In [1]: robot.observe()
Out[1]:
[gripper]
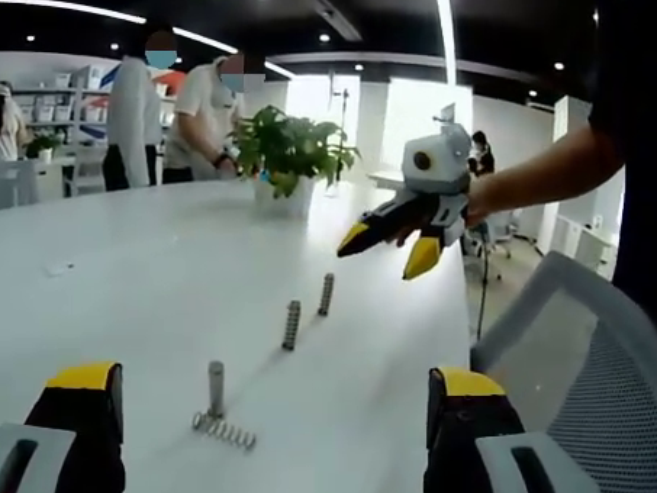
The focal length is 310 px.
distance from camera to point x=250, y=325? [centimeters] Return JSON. {"value_cm": 35.7}
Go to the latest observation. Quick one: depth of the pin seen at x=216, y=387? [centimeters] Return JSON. {"value_cm": 20.3}
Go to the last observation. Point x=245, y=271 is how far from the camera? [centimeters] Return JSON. {"value_cm": 50.4}
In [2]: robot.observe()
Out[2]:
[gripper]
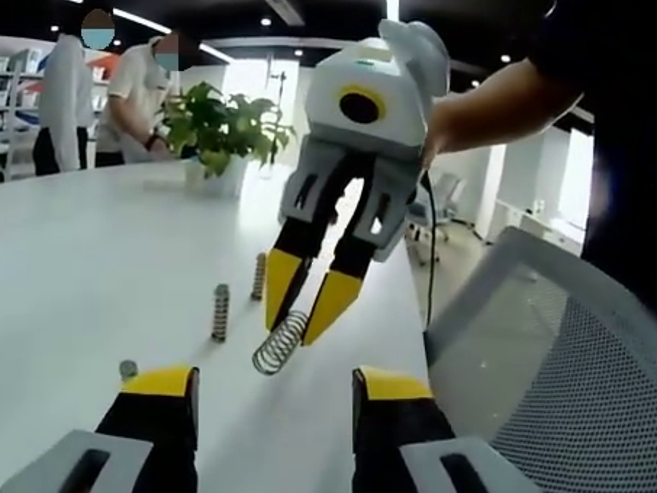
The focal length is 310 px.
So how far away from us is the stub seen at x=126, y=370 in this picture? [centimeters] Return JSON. {"value_cm": 13.9}
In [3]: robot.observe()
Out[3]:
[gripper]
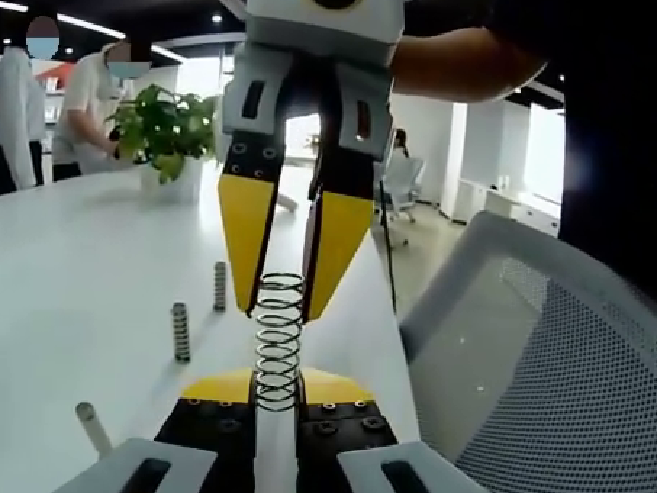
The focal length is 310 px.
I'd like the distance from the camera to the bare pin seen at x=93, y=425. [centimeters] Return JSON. {"value_cm": 10.9}
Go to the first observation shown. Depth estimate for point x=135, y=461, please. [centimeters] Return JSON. {"value_cm": 14.7}
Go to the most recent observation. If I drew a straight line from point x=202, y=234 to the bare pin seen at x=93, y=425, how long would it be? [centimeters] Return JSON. {"value_cm": 48.0}
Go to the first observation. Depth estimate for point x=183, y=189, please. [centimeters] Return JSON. {"value_cm": 116.7}
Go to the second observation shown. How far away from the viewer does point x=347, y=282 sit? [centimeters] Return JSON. {"value_cm": 17.4}
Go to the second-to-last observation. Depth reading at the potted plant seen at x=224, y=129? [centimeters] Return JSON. {"value_cm": 75.2}
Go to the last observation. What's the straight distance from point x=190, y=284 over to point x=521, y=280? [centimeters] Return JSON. {"value_cm": 38.4}
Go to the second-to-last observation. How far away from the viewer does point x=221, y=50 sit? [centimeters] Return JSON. {"value_cm": 484.1}
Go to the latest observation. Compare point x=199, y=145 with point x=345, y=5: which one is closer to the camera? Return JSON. {"value": "point x=345, y=5"}
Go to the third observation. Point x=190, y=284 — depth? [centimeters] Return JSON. {"value_cm": 36.9}
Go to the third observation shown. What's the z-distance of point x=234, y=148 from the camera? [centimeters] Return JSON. {"value_cm": 11.1}
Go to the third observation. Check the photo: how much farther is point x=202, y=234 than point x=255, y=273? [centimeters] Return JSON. {"value_cm": 45.6}
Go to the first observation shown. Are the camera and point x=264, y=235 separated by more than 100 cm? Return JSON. {"value": false}
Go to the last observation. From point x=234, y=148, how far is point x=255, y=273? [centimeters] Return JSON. {"value_cm": 5.0}
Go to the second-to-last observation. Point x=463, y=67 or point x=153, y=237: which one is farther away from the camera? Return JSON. {"value": "point x=463, y=67"}
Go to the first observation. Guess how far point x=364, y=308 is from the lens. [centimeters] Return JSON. {"value_cm": 44.7}
